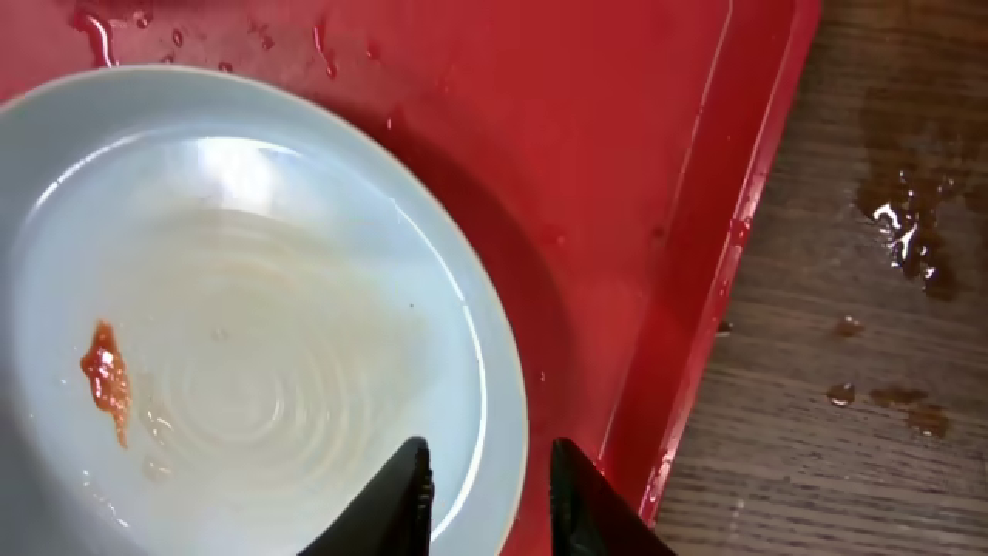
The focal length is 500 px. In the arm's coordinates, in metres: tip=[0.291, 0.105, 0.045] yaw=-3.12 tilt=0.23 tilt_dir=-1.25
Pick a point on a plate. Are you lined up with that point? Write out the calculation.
Plate: at (221, 226)
Where the gripper would land: (501, 366)
Offset right in the image ~ -0.082 m
Offset up in the image ~ 0.038 m
Image right, in the arm's axes = (cos(yaw), sin(yaw)) = (cos(-3.12), sin(-3.12)) = (-1.000, -0.022)
Image up, in the arm's axes = (-sin(yaw), cos(yaw)) = (0.022, -1.000)
Move = offset right * image right + offset up * image up = -0.082 * (-1.000, -0.022) + 0.038 * (0.022, -1.000) = (0.083, -0.036) m
Target = tip + move = (0.291, 0.105) + (0.083, -0.036) = (0.374, 0.069) m
Distance to move = sqrt(0.083**2 + (-0.036)**2) = 0.090 m
Lined up (within 0.02 m)? 0.090 >= 0.02, so no
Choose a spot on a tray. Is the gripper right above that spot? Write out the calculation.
Tray: at (581, 116)
Where the gripper would land: (501, 366)
Offset right in the image ~ 0.019 m
Offset up in the image ~ 0.069 m
Image right, in the arm's axes = (cos(yaw), sin(yaw)) = (cos(-3.12), sin(-3.12)) = (-1.000, -0.022)
Image up, in the arm's axes = (-sin(yaw), cos(yaw)) = (0.022, -1.000)
Move = offset right * image right + offset up * image up = 0.019 * (-1.000, -0.022) + 0.069 * (0.022, -1.000) = (-0.017, -0.069) m
Target = tip + move = (0.291, 0.105) + (-0.017, -0.069) = (0.274, 0.036) m
Distance to move = sqrt((-0.017)**2 + (-0.069)**2) = 0.071 m
Lined up (within 0.02 m)? 0.071 >= 0.02, so no
